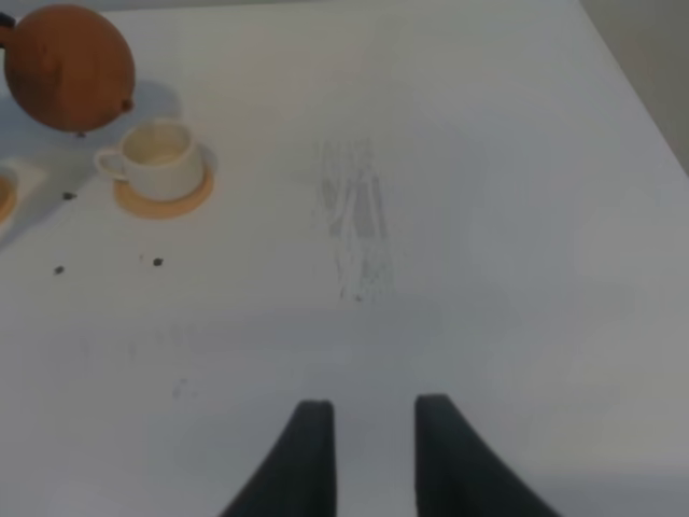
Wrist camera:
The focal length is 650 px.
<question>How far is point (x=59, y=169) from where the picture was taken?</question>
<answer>20 in.</answer>
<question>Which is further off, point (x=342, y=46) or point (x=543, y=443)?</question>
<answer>Point (x=342, y=46).</answer>
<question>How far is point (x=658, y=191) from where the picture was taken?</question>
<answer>19 in.</answer>
